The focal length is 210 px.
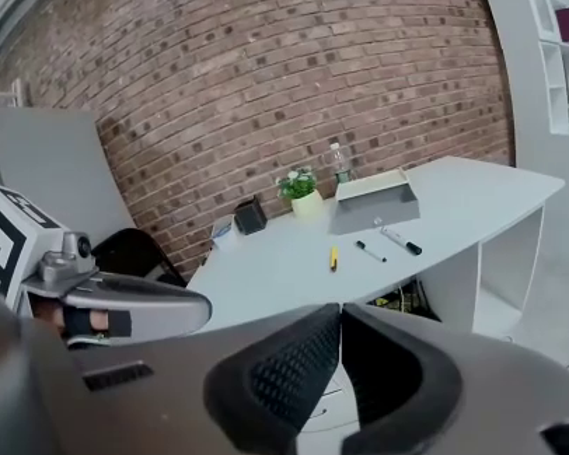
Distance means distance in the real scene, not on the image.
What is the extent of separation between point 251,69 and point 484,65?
4.040 feet

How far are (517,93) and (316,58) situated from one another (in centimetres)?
113.4

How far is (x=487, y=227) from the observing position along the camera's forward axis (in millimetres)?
328

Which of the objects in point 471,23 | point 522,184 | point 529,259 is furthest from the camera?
point 471,23

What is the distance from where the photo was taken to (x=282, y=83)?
752 mm

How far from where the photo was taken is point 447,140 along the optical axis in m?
0.797

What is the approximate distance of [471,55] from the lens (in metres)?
0.594

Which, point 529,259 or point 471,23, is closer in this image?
point 529,259

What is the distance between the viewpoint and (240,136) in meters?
0.843

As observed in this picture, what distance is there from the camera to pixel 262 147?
860mm

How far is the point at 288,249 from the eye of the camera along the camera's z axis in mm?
655

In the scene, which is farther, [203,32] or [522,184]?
[203,32]

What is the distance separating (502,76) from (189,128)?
170.2 centimetres

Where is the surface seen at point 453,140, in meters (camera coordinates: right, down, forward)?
(0.847, -0.443, 0.793)

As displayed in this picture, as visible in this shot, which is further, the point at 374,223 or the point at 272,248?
the point at 272,248

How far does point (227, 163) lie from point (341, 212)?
1.746ft

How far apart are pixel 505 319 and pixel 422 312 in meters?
0.409

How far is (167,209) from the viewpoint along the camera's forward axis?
974 mm

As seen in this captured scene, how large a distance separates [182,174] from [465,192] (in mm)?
1087

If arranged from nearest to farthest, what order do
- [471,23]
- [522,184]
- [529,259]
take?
[522,184], [529,259], [471,23]

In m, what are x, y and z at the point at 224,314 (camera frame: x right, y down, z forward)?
(-0.146, 0.205, 0.506)

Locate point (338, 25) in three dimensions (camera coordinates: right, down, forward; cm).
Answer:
(17.0, -84.1, 63.5)

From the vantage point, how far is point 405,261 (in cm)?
38.7
